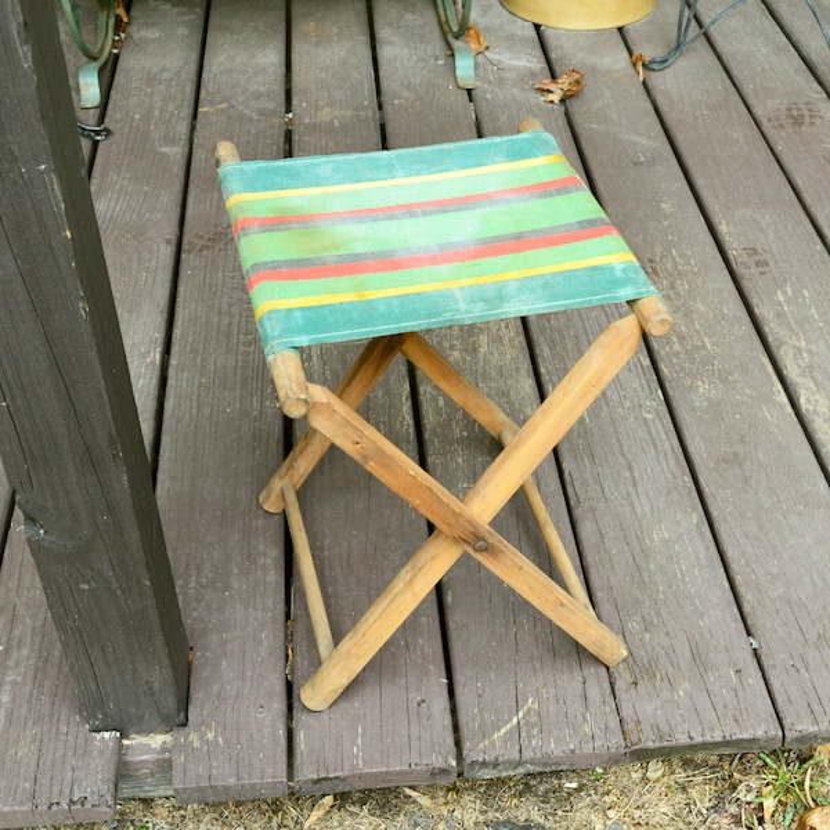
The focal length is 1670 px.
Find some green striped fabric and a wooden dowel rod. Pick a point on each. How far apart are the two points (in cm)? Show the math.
Green striped fabric: pixel (422, 240), depth ≈ 148.1 cm
Wooden dowel rod: pixel (307, 574), depth ≈ 161.3 cm
Difference across the image ≈ 32.8 cm
Depth difference = 161.3 − 148.1 = 13.2 cm
Total distance = √(difference across the image² + depth difference²) = √(32.8² + 13.2²) = 35.4 cm
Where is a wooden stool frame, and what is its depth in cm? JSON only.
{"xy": [433, 495], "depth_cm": 141.7}
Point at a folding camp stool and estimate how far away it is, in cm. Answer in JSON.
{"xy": [417, 284], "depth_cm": 142.6}
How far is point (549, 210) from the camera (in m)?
1.508
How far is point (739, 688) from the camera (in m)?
1.564
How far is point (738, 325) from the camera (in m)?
1.958
